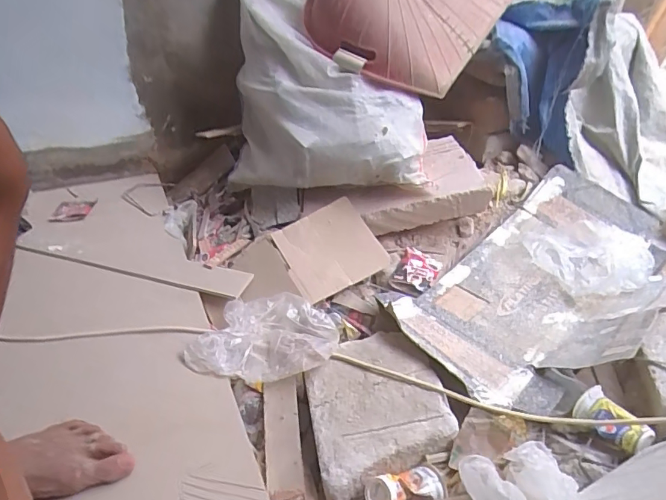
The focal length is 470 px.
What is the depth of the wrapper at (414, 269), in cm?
98.4
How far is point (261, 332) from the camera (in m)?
0.787
